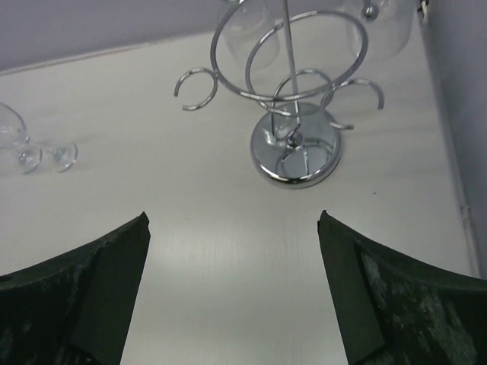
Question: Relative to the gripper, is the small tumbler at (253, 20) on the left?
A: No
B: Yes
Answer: A

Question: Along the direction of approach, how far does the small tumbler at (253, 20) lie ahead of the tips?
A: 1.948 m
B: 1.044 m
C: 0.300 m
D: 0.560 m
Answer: C

